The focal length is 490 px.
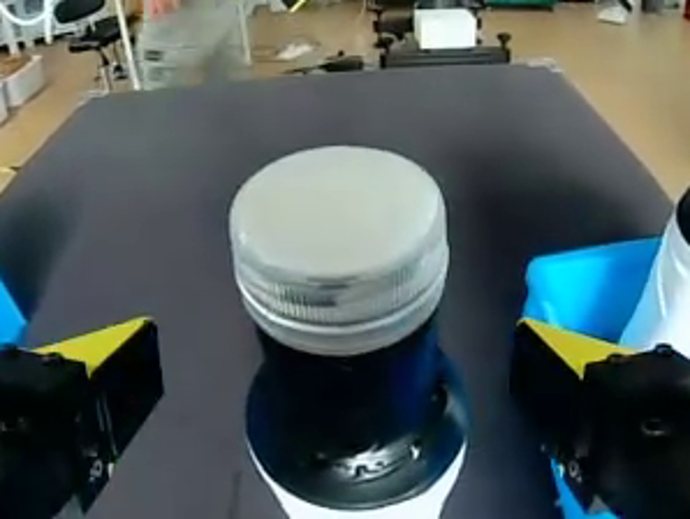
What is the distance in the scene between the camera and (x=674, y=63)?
93.35 inches

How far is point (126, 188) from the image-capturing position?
44.4 centimetres

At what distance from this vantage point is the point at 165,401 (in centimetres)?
27.7

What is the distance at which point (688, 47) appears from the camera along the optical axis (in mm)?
2533

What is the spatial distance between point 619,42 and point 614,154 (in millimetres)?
2962

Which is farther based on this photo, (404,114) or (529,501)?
(404,114)

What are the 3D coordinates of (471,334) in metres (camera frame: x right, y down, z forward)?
(0.079, 0.050, 0.303)

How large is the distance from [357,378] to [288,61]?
2.873 metres

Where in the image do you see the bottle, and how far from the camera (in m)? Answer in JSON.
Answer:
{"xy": [343, 357], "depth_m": 0.085}

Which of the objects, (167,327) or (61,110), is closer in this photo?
(167,327)

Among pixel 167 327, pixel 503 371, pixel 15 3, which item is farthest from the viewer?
pixel 15 3

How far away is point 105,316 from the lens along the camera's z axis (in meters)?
0.325

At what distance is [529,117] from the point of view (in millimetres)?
501

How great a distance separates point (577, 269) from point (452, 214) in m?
0.159

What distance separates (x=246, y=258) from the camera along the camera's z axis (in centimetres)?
8.2

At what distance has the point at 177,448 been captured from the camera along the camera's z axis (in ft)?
0.832

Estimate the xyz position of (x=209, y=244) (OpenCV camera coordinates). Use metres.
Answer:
(-0.108, -0.010, 0.384)

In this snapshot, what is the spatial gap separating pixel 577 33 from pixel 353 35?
1.543m
